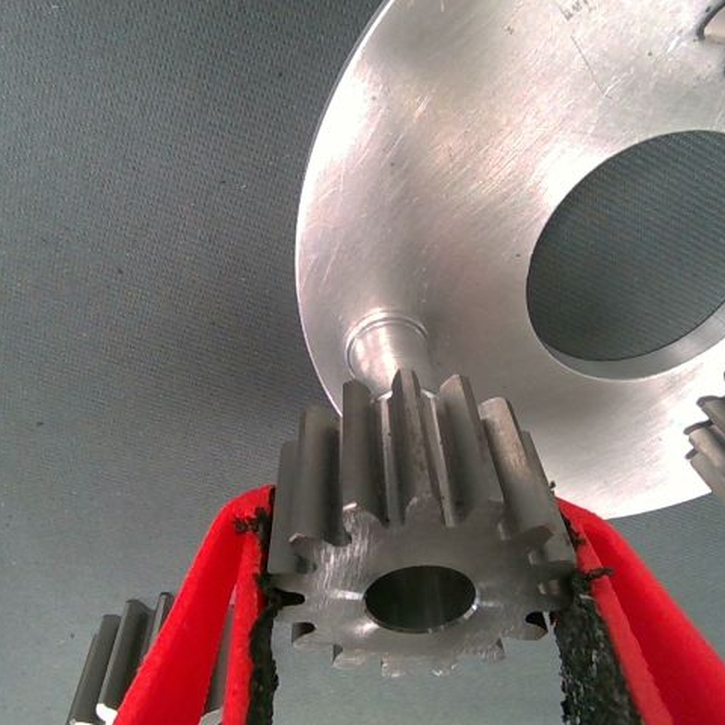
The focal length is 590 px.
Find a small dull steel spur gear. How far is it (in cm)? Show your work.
Location: (422, 542)
Opposite edges: (269, 561), (549, 486)
Apparent span = sqrt((549 - 269)^2 + (561 - 486)^2) = 290 px
Real span: about 3.8 cm
Distance = focal length * real span / apparent span = 590 * 3.8 / 290 = 7.7 cm
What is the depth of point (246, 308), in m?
0.120
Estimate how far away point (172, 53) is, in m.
0.094
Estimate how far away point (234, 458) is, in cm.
14.2
